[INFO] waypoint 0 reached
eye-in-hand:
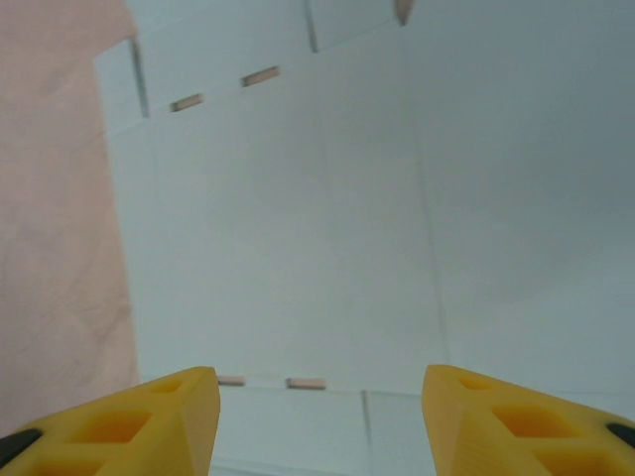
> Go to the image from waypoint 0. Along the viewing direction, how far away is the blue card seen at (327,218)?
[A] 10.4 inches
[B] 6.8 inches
B
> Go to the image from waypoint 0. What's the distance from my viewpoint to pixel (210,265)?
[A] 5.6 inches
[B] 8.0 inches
B
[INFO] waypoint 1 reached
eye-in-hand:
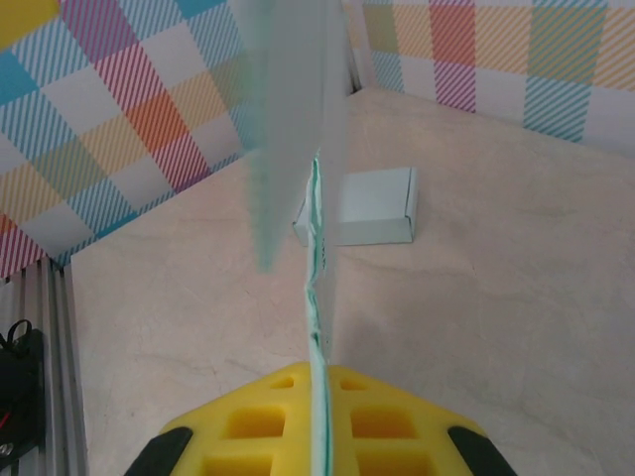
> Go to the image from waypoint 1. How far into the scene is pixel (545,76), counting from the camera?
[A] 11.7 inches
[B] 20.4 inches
B
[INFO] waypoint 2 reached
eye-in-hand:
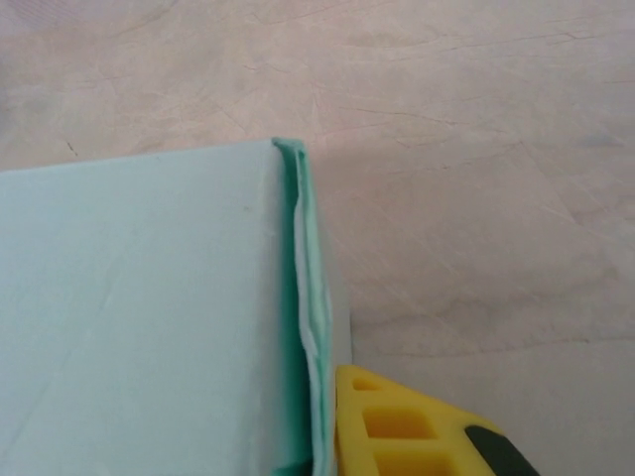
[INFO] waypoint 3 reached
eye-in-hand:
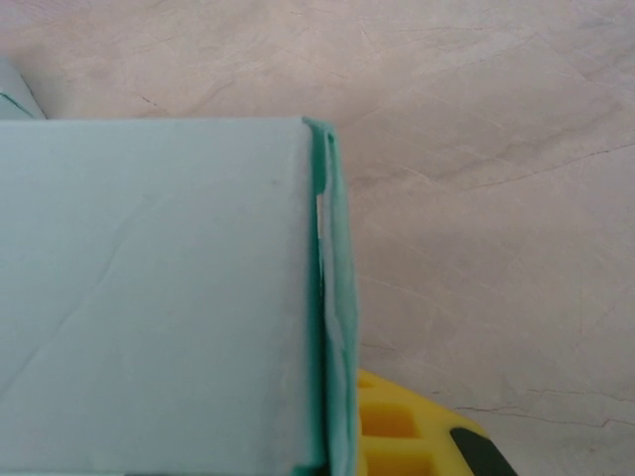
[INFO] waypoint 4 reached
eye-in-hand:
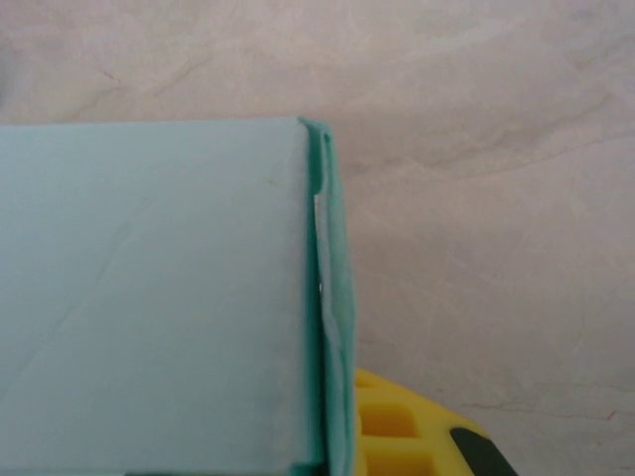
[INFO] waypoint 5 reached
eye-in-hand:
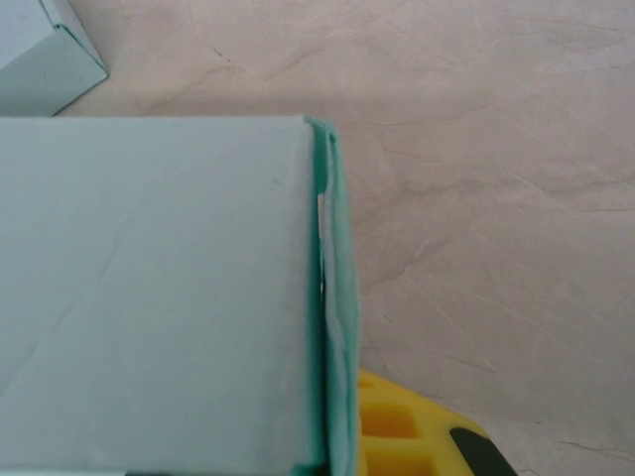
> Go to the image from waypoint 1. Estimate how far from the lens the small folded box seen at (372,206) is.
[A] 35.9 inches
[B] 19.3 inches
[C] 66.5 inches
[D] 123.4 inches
B
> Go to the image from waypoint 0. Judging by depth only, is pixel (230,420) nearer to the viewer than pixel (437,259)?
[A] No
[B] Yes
A
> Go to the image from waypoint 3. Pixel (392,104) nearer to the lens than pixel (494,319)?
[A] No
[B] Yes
A
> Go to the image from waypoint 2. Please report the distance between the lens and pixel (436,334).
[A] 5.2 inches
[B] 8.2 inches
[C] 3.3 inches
A
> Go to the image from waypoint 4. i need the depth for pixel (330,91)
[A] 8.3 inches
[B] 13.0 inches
A
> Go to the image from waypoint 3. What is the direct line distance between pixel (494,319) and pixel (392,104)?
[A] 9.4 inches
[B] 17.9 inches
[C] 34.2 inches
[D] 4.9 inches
D
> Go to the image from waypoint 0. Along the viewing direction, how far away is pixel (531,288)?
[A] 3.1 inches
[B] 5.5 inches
B
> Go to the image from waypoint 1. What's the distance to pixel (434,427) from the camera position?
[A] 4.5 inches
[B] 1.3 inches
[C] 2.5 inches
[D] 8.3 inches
C
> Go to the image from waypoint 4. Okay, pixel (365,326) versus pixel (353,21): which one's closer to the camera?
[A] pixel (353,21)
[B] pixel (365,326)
B
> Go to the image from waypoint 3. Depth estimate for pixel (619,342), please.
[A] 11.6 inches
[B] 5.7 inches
B
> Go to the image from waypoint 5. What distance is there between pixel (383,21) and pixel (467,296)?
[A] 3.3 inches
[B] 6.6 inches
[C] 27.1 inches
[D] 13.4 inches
B
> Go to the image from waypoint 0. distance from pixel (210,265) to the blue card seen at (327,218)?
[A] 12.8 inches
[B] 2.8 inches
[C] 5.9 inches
B
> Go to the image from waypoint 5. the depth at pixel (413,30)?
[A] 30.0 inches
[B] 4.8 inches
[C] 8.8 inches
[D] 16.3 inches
C
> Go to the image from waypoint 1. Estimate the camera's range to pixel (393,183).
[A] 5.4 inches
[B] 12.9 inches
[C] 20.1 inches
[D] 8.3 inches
C
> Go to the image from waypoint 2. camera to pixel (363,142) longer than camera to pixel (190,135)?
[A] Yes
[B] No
B
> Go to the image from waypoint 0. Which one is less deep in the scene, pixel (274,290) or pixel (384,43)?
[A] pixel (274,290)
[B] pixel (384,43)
B
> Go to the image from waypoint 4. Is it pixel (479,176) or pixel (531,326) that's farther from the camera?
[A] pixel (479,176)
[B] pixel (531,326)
A
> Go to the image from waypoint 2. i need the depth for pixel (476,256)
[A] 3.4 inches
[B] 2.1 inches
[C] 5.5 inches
C
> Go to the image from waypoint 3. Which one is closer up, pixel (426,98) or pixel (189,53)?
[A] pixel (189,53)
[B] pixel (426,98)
B
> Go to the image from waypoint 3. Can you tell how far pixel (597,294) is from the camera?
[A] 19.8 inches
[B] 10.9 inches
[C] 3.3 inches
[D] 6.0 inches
D
